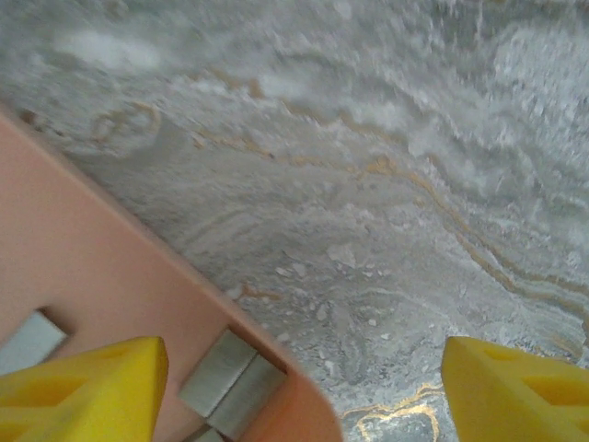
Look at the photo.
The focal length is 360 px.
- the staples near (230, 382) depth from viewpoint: 119 millimeters
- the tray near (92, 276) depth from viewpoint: 116 millimeters
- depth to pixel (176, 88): 120 millimeters
